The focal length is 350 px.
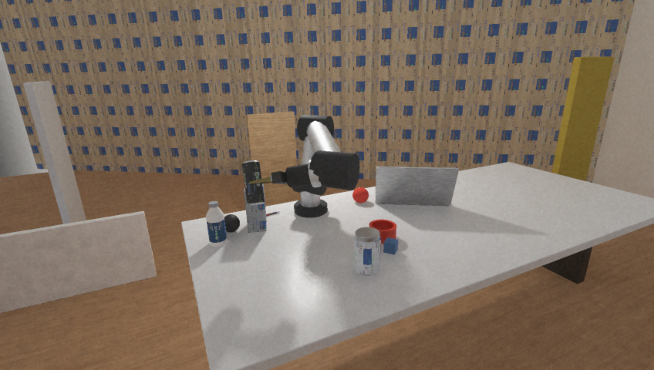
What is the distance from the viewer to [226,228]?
1.26m

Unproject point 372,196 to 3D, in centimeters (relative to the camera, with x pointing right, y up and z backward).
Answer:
(21.4, -5.2, -162.3)

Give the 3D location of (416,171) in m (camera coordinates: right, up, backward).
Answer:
(0.358, 0.054, -1.386)

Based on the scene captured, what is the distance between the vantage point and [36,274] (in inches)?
77.15

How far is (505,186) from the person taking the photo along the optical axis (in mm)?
1723

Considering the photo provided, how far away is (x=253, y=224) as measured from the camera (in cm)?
127.5

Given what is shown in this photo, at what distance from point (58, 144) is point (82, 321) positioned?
117.4cm

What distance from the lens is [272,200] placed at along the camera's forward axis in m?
2.86

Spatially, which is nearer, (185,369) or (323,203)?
(323,203)

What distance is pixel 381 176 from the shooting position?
142.2 cm

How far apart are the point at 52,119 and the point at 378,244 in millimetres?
2350

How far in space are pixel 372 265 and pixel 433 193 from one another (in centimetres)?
59.3

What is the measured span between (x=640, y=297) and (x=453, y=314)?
3.639 ft

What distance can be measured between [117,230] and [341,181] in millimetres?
1730

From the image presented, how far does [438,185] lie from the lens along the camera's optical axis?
142.1 cm

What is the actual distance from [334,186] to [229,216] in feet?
1.57

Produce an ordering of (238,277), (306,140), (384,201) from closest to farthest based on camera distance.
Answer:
(238,277) < (306,140) < (384,201)

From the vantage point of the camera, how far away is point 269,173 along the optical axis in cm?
278.7

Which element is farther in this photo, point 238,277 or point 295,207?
point 295,207

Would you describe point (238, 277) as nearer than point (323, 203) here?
Yes

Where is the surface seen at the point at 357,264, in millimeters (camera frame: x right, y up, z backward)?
(88, -228, -1002)

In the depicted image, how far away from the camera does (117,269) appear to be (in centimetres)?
214.1

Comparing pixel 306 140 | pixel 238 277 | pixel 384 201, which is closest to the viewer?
pixel 238 277
